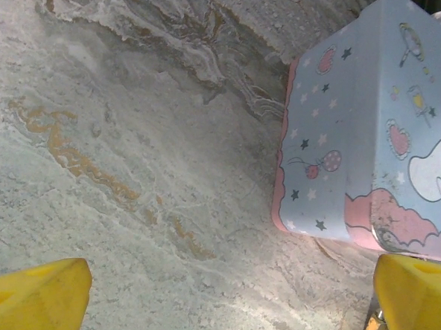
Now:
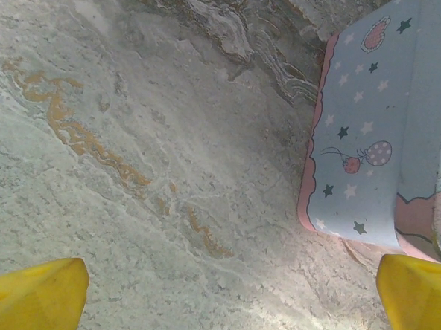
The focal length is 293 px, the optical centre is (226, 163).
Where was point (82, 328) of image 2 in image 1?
[84, 327]
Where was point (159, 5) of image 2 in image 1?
[139, 44]
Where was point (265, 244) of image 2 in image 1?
[244, 245]
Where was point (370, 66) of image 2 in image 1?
[323, 87]
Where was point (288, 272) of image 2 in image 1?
[266, 269]
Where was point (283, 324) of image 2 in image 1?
[264, 316]
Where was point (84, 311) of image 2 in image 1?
[86, 312]
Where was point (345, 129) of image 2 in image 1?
[306, 141]
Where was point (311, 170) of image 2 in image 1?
[280, 178]
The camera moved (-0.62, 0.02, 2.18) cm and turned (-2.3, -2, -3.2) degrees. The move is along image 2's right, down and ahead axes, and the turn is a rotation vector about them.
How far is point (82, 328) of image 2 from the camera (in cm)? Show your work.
Same point in image 1: (84, 327)
Lens distortion: small
Corrected for the turn = (84, 327) rotated by (2.3, 2, 3.2) degrees = (91, 302)
Shift in y = 302 - 328 = -26 px
Pixels from centre = 302 - 163 = 139 px
Depth = (focal length * move down - pixels from centre * move ahead) / shift = (293 * 0.02 - 139 * 2.18) / (-26) = (5.86 - 303.02) / (-26) = -297.16 / (-26) = 11.4 cm
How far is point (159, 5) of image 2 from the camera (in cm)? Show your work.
Same point in image 1: (139, 44)
Lens distortion: small
Corrected for the turn = (139, 44) rotated by (2.3, 2, 3.2) degrees = (156, 27)
Shift in y = 27 - 5 = 22 px
Pixels from centre = 27 - 163 = -136 px
Depth = (focal length * move down - pixels from centre * move ahead) / shift = (293 * 0.02 - (-136) * 2.18) / 22 = (5.86 - (-296.48)) / 22 = 302.34 / 22 = 13.7 cm
